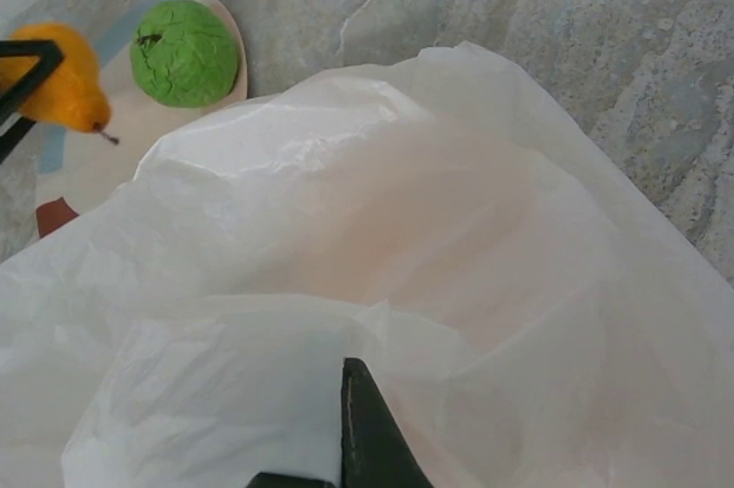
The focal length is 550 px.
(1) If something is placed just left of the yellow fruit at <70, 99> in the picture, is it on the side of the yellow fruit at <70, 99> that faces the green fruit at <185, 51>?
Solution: no
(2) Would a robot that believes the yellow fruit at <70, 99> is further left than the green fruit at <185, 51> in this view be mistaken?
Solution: no
